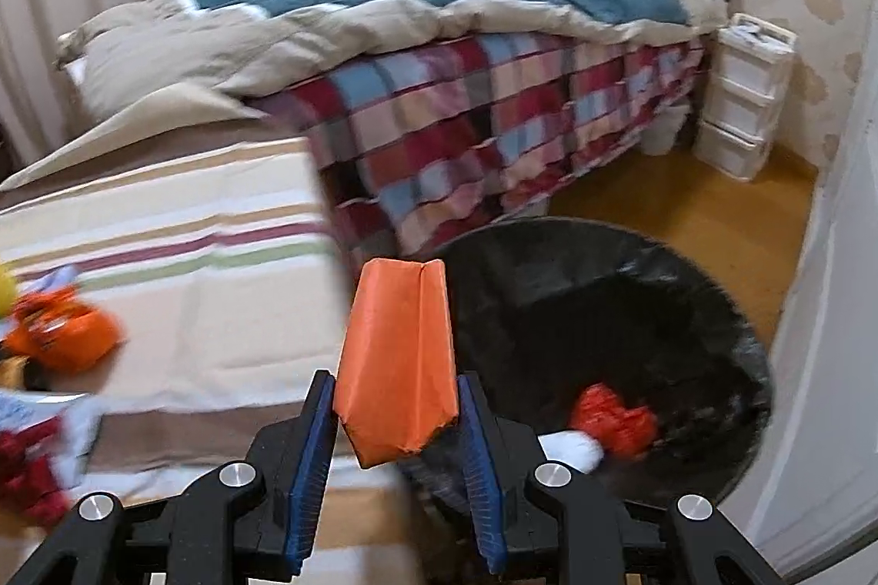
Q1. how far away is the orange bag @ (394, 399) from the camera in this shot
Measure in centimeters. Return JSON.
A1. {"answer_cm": 11.2}

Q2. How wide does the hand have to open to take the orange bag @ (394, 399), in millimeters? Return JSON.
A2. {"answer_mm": 29}

